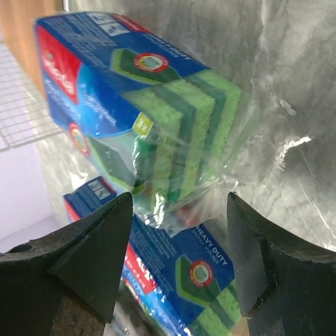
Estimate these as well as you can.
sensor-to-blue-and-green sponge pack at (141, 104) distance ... 12.5 centimeters
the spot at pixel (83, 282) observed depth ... 8.6 centimeters
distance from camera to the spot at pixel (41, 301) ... 6.3 centimeters
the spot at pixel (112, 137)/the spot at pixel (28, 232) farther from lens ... the spot at pixel (28, 232)
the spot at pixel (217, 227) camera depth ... 22.0 centimeters
